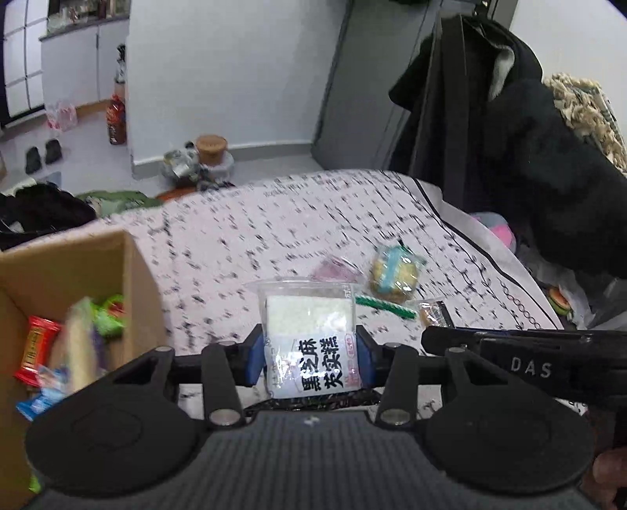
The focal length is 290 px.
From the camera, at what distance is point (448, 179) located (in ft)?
1.309

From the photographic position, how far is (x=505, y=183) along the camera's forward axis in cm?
35.9

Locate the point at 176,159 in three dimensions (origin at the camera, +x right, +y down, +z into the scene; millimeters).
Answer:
(-529, -403, 1013)

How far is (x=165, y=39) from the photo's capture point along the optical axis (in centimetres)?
76.7

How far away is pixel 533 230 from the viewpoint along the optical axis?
36.6cm

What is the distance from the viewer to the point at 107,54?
129.5 cm

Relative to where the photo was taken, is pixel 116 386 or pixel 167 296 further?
pixel 167 296

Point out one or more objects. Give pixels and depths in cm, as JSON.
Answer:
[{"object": "dark coat", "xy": [529, 149], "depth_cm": 30.6}, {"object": "open cardboard box", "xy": [78, 283], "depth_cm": 18.3}, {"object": "lidded cup", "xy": [212, 145], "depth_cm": 108.2}, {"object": "bottle", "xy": [116, 122], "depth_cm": 115.2}]

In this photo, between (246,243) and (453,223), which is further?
(453,223)

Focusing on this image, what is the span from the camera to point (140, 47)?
2.427 ft

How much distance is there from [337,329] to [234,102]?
1270 mm

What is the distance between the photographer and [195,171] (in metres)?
1.069

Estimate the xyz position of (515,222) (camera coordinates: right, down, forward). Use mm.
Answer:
(338, -66, 392)

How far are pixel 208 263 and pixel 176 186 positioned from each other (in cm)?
95.1

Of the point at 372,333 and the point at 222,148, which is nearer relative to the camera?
the point at 372,333

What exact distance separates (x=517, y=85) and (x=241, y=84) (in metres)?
1.083

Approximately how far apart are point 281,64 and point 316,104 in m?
0.296

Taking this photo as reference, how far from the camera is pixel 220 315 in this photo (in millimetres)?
255
